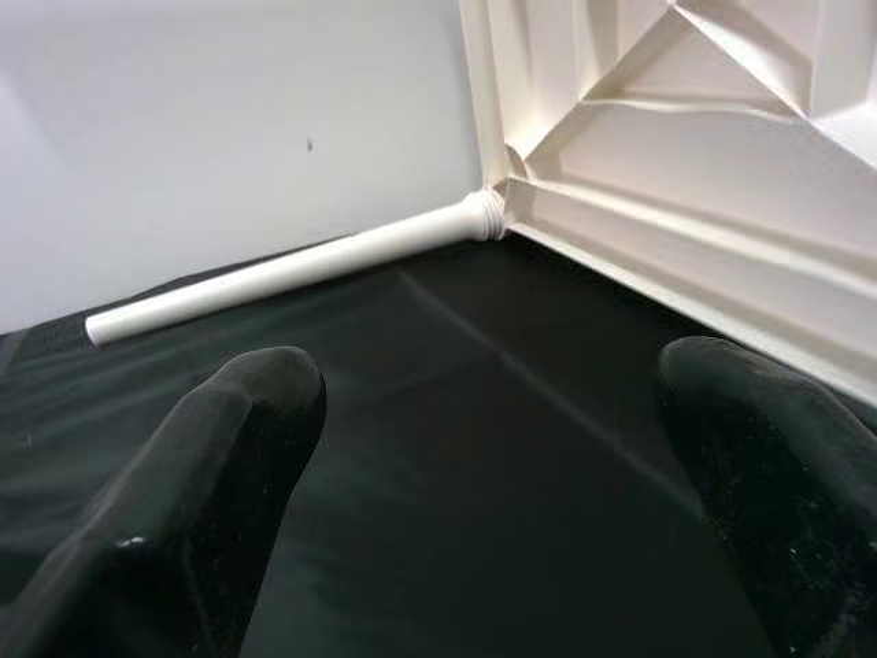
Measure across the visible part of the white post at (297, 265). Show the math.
Real size ≈ 39.5 cm
Edge pixels: (85, 323), (502, 210)
Size in pixels = √((502 − 85)² + (323 − 210)²) = 432 px
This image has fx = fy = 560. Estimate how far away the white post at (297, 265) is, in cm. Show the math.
Distance from the camera = focal length × real size / size in pixels = 560 × 39.5 / 432 = 51.2 cm
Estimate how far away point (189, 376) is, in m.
0.412
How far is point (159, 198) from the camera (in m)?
0.527
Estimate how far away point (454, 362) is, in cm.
37.8
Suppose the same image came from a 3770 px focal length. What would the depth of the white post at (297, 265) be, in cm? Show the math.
Distance from the camera = focal length × real size / size in pixels = 3770 × 39.5 / 432 = 344.7 cm
